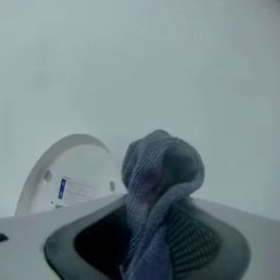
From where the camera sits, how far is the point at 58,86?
579 mm

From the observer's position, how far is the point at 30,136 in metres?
0.564

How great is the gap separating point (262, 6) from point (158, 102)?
4.067 feet

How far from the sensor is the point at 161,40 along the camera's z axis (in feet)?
2.040

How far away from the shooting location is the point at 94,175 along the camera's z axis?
1.838ft

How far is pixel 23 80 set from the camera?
563 mm

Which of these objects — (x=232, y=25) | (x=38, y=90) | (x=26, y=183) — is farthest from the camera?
(x=232, y=25)

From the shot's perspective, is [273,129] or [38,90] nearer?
[38,90]

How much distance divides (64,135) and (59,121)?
62 mm

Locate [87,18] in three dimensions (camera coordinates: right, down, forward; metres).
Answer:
(-0.268, -0.581, 0.578)

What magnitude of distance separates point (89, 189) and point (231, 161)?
0.669 m

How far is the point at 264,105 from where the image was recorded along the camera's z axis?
0.705 meters

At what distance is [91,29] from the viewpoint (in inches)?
23.00

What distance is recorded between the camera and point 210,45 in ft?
2.132

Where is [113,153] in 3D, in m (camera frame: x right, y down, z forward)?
(-0.109, 0.057, 0.612)

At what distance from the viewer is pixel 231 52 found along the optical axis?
666 millimetres

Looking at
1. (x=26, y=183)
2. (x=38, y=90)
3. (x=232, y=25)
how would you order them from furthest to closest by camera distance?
1. (x=232, y=25)
2. (x=38, y=90)
3. (x=26, y=183)

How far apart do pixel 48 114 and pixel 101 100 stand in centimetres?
23.2

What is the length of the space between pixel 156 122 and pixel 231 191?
53.9 cm

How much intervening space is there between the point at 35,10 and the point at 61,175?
0.851 meters

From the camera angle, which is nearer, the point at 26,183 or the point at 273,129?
the point at 26,183

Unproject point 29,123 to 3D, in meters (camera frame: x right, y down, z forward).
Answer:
(-0.471, -0.057, 0.565)
